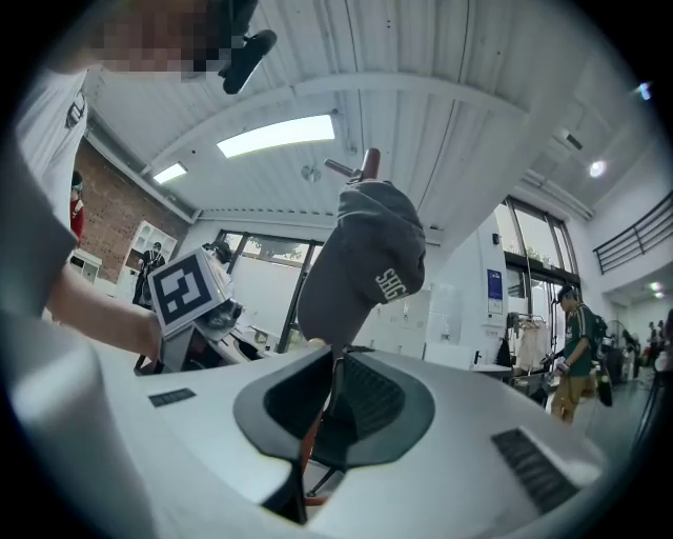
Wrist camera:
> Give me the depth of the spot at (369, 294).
0.18 m
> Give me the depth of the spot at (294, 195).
2.34 m
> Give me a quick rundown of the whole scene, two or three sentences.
A wide fisheye view from a gripper shows dark jaws in the foreground with a grey fabric item with lettering just beyond them. Someone stands close on the left, near a device carrying a black and white square marker. Behind is a bright white room with a brick wall section, tall windows and a few other people.
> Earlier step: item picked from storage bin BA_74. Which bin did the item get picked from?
Bin BA_74
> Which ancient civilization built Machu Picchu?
The Inca
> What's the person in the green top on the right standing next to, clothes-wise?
They're standing next to some light-coloured clothing that is hanging up.
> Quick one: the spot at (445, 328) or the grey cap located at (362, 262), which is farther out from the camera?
the spot at (445, 328)
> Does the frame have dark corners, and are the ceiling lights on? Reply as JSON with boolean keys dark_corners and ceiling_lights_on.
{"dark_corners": true, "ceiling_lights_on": true}
